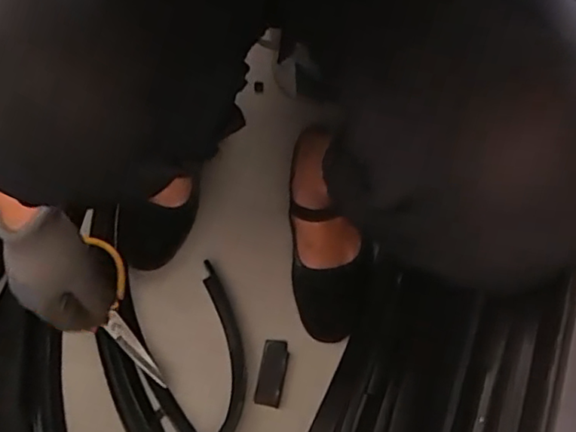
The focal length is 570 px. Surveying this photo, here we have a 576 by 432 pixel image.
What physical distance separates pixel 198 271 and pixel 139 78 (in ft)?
1.42

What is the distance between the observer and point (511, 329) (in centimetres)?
35.1

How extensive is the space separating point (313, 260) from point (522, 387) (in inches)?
13.61

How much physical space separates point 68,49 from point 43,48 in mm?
11

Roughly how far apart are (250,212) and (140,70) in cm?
43.4

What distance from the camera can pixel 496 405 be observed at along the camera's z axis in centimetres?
33.1

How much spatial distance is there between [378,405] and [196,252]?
10.88 inches

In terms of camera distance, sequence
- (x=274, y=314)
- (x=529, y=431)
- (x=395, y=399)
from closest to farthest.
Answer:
(x=529, y=431)
(x=395, y=399)
(x=274, y=314)

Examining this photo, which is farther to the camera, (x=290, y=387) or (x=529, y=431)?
(x=290, y=387)

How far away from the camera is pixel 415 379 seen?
61.3 centimetres

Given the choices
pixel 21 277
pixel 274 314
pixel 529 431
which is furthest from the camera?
pixel 274 314

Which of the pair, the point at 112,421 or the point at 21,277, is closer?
the point at 21,277

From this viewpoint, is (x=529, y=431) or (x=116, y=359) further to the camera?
(x=116, y=359)

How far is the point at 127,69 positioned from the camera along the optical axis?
27.7cm

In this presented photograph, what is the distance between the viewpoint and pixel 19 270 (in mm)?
478

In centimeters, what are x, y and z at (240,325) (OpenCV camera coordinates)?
(-5.7, 12.9, 66.9)

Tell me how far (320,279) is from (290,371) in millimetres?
113

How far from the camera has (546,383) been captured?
11.80 inches

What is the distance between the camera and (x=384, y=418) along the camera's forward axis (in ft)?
1.99

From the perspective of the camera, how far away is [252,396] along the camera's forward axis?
63.4cm

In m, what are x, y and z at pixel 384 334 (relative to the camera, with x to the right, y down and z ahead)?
(0.110, 0.135, 0.646)

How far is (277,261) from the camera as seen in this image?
0.69 meters

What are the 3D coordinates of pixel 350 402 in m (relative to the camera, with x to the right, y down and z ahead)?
(0.069, 0.205, 0.624)
